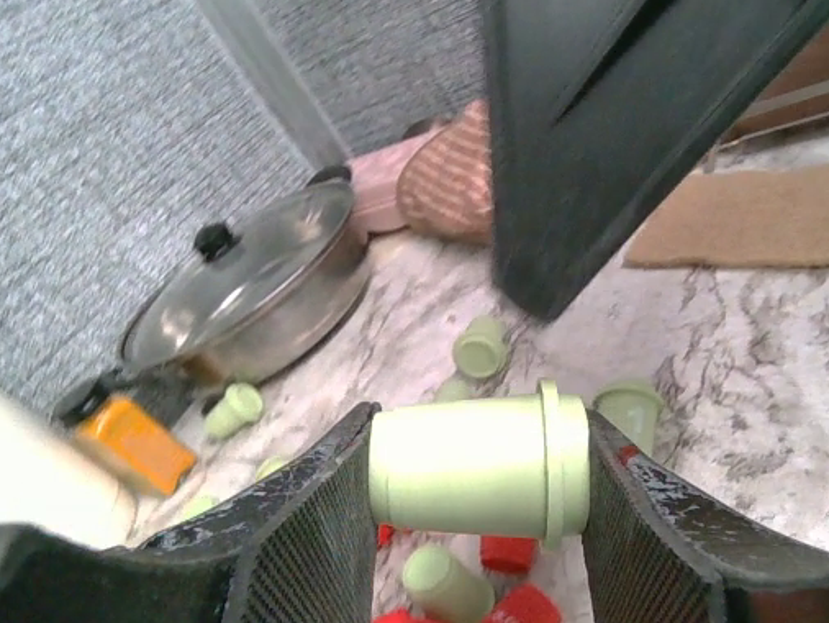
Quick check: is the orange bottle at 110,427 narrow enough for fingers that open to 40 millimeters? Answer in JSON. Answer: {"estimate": false}
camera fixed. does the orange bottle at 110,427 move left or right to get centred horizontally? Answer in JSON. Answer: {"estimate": "right"}
